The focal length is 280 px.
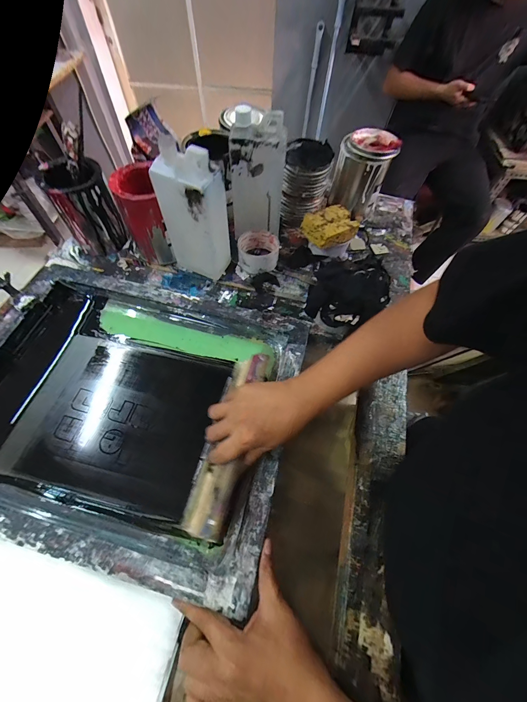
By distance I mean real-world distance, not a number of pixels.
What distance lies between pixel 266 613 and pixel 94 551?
209mm

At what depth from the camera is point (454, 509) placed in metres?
0.450

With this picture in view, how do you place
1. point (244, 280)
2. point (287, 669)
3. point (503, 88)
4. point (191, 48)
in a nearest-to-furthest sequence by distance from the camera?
point (287, 669) < point (244, 280) < point (503, 88) < point (191, 48)

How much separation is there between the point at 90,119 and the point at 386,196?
1.858 m

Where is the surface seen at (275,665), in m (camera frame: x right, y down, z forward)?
(0.012, 0.309, 0.277)

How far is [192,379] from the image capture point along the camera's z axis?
480 mm

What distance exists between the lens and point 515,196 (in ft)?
5.106

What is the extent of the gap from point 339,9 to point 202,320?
5.014 ft

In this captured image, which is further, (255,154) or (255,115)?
(255,115)

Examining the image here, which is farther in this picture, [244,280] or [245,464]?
[244,280]

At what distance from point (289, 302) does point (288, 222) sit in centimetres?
20.5

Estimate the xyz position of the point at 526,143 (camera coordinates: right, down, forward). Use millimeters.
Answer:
(1290, -1019, 1384)

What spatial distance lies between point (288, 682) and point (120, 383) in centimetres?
42.1

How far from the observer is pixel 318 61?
4.276 ft

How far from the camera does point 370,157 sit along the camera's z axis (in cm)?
56.2

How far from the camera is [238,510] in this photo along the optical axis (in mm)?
388

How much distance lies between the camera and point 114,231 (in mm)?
586

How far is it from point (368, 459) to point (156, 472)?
0.317m

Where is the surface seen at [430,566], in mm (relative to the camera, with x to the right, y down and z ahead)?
(252, 326, 426)

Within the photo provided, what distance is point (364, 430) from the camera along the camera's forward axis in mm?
450

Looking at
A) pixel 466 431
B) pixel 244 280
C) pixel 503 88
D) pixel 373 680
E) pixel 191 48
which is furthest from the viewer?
pixel 191 48

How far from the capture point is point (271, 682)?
27.1cm

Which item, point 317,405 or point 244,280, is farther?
point 244,280
